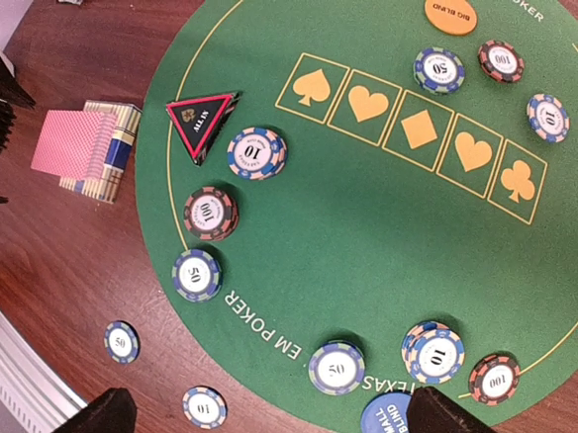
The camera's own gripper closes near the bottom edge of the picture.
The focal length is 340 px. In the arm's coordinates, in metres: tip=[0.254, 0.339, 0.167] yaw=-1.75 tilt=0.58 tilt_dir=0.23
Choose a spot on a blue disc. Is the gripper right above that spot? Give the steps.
Blue disc: pixel (390, 420)
Spot straight below the gripper: (323, 331)
Gap right in the picture ~ 0.053 m
Gap up in the picture ~ -0.072 m
Picture right, in the arm's axes = (cos(yaw), sin(yaw)) = (cos(-1.75), sin(-1.75)) = (-0.178, -0.984)
Picture up, in the arm's axes = (-sin(yaw), cos(yaw)) = (0.984, -0.178)
Move = gap right * picture right + gap up * picture up = 0.053 * (-0.178, -0.984) + (-0.072) * (0.984, -0.178) = (-0.080, -0.039) m
Goal = tip + move = (0.254, 0.339) + (-0.080, -0.039) = (0.174, 0.300) m
Distance to move = sqrt((-0.080)**2 + (-0.039)**2) = 0.089 m
Lined up (within 0.02 m)? 0.089 >= 0.02, so no
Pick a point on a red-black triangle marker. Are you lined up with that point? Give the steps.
Red-black triangle marker: pixel (200, 118)
Spot straight below the gripper: (323, 331)
Gap right in the picture ~ -0.090 m
Gap up in the picture ~ 0.170 m
Picture right, in the arm's axes = (cos(yaw), sin(yaw)) = (cos(-1.75), sin(-1.75)) = (-0.178, -0.984)
Picture up, in the arm's axes = (-sin(yaw), cos(yaw)) = (0.984, -0.178)
Move = gap right * picture right + gap up * picture up = -0.090 * (-0.178, -0.984) + 0.170 * (0.984, -0.178) = (0.183, 0.058) m
Goal = tip + move = (0.254, 0.339) + (0.183, 0.058) = (0.437, 0.397) m
Distance to move = sqrt(0.183**2 + 0.058**2) = 0.192 m
Lined up (within 0.02 m)? 0.192 >= 0.02, so no
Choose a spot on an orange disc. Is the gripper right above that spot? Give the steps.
Orange disc: pixel (449, 15)
Spot straight below the gripper: (323, 331)
Gap right in the picture ~ 0.133 m
Gap up in the picture ~ 0.260 m
Picture right, in the arm's axes = (cos(yaw), sin(yaw)) = (cos(-1.75), sin(-1.75)) = (-0.178, -0.984)
Picture up, in the arm's axes = (-sin(yaw), cos(yaw)) = (0.984, -0.178)
Move = gap right * picture right + gap up * picture up = 0.133 * (-0.178, -0.984) + 0.260 * (0.984, -0.178) = (0.232, -0.177) m
Goal = tip + move = (0.254, 0.339) + (0.232, -0.177) = (0.486, 0.162) m
Distance to move = sqrt(0.232**2 + (-0.177)**2) = 0.292 m
Lined up (within 0.02 m)? 0.292 >= 0.02, so no
